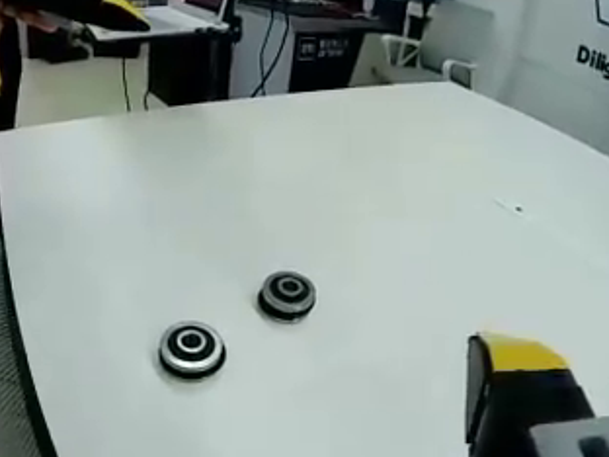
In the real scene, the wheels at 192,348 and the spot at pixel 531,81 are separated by one hundred thirty centimetres, point to point.
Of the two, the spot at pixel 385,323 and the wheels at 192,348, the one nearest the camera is the wheels at 192,348.
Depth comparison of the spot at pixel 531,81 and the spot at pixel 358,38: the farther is the spot at pixel 358,38.
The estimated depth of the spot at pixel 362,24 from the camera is two hundred nineteen centimetres.
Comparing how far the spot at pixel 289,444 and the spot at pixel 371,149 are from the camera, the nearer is the spot at pixel 289,444.
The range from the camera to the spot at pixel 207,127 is fifty-nine centimetres.
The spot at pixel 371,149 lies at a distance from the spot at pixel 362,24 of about one hundred ninety centimetres.
